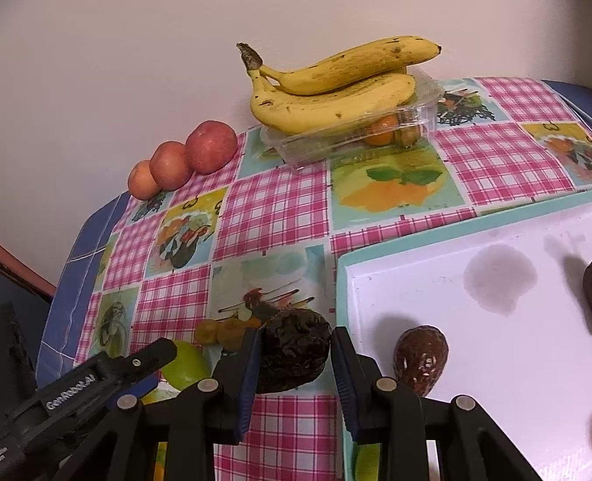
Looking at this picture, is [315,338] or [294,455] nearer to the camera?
[315,338]

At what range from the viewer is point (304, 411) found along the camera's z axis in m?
0.158

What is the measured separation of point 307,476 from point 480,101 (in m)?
0.437

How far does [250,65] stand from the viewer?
248 millimetres

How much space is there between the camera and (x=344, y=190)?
0.248m

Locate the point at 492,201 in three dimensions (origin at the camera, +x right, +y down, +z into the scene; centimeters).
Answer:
(16.1, -3.6, 17.6)

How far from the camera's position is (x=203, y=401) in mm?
64

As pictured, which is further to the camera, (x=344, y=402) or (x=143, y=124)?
(x=143, y=124)

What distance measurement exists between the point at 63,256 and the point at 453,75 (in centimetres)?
127.1

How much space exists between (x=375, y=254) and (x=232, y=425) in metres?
0.143

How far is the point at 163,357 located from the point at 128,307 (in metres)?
0.189

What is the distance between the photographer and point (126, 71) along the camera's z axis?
0.321 meters

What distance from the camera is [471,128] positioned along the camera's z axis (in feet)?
0.783

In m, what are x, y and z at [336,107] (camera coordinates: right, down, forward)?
(0.038, -0.126, 0.228)

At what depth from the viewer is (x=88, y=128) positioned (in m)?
0.402

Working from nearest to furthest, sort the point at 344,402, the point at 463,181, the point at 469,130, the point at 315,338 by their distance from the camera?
the point at 344,402
the point at 315,338
the point at 463,181
the point at 469,130

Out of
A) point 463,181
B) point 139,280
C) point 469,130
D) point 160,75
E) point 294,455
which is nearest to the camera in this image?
point 294,455

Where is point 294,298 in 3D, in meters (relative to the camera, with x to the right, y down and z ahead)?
(-0.002, 0.047, 0.211)

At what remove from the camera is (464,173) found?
0.667 feet

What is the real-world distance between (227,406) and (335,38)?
0.403 metres

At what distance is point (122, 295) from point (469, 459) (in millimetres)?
401

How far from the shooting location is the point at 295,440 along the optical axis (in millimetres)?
147

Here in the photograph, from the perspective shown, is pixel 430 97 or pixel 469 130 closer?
pixel 430 97
